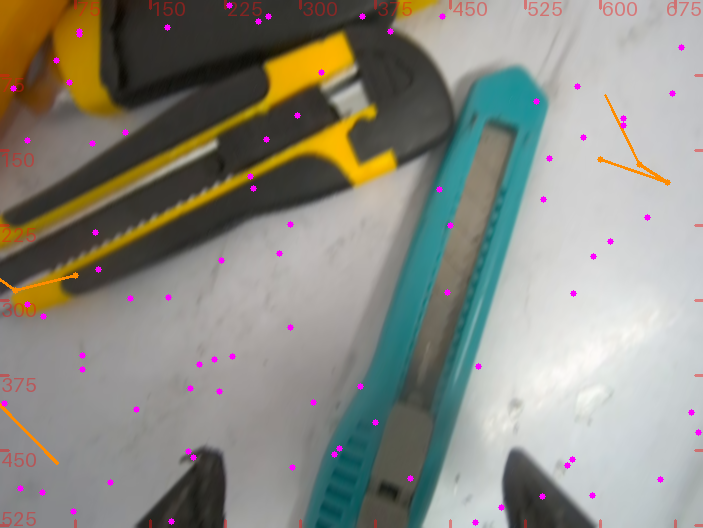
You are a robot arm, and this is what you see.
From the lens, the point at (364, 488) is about 105 mm away.
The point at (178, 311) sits 123 mm from the camera.
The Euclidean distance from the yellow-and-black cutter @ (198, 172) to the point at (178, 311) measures 44 mm.
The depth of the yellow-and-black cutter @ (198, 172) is 108 mm.
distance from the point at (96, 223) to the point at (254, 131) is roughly 54 mm
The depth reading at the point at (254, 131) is 105 mm.
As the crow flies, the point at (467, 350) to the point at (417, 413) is 22 mm.
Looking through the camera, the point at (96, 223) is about 112 mm away.
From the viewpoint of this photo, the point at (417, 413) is 105 mm away.
